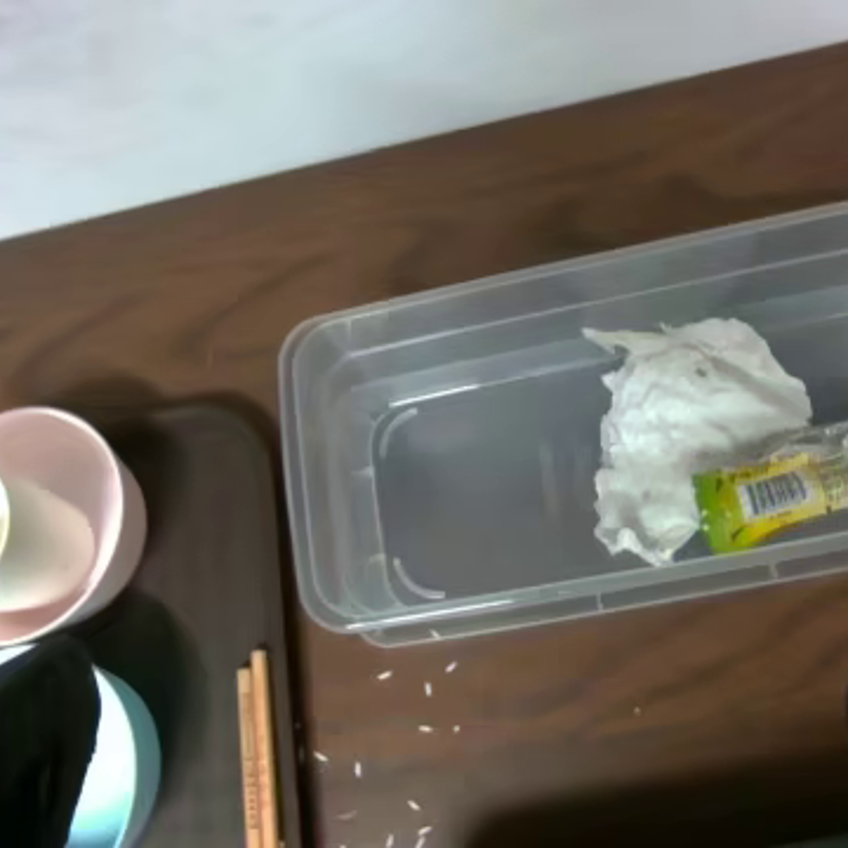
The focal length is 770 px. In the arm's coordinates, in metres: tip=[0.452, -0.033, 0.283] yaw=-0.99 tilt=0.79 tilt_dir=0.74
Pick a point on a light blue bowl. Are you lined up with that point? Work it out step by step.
Light blue bowl: pixel (121, 785)
Spot straight below the gripper: (551, 698)
Gap right in the image ≈ -0.210 m
Gap up in the image ≈ -0.044 m
Image right, in the arm's axes = (cos(yaw), sin(yaw)) = (cos(-0.99), sin(-0.99)) = (0.549, -0.836)
Image up, in the arm's axes = (-sin(yaw), cos(yaw)) = (0.836, 0.549)
Move = gap right * image right + gap up * image up = -0.210 * (0.549, -0.836) + (-0.044) * (0.836, 0.549) = (-0.152, 0.151) m
Target = tip + move = (0.452, -0.033) + (-0.152, 0.151) = (0.300, 0.118) m
Length of the move = sqrt((-0.152)^2 + 0.151^2) = 0.214 m
Lined up (within 0.02 m)? 0.214 >= 0.02, so no
